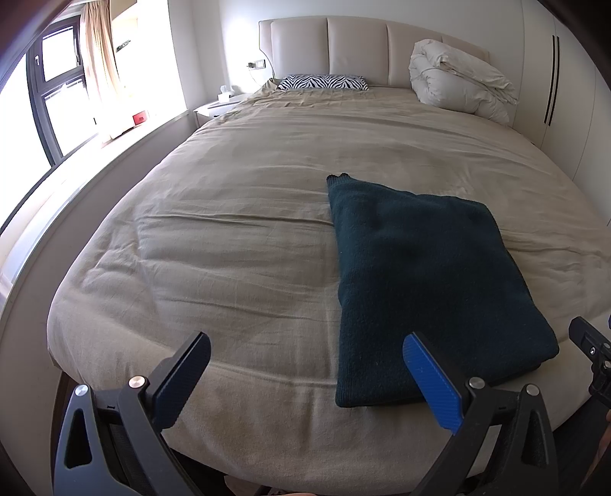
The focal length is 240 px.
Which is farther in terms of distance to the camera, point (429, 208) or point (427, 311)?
point (429, 208)

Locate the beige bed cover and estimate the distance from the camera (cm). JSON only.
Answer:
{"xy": [229, 237], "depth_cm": 28.3}

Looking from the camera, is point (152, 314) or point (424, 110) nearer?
point (152, 314)

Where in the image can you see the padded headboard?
(355, 46)

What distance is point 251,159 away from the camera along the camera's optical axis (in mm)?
435

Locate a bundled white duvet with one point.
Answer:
[458, 80]

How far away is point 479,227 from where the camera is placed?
0.234 meters

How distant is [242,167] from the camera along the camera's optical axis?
0.409 metres

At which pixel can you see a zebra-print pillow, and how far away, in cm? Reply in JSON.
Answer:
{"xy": [323, 82], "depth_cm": 121.3}

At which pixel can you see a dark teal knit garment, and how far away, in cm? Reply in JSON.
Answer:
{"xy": [420, 282], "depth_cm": 18.8}

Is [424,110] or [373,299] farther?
[424,110]

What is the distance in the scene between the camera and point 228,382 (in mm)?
170

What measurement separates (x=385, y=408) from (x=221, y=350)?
14.7cm

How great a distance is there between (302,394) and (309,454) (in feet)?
0.167

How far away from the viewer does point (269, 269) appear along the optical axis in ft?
0.808

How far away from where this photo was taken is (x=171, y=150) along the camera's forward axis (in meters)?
1.326

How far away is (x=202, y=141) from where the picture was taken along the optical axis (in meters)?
0.566

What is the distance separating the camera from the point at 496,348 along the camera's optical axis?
0.143 m

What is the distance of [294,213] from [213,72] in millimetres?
2174

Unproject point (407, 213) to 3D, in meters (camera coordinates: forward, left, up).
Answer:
(0.246, -0.115, 0.056)

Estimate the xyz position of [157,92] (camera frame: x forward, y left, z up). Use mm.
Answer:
(1300, 1293, 1485)

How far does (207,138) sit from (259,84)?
1.525 meters

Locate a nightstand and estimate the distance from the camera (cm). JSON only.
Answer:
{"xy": [214, 109], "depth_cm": 138.7}
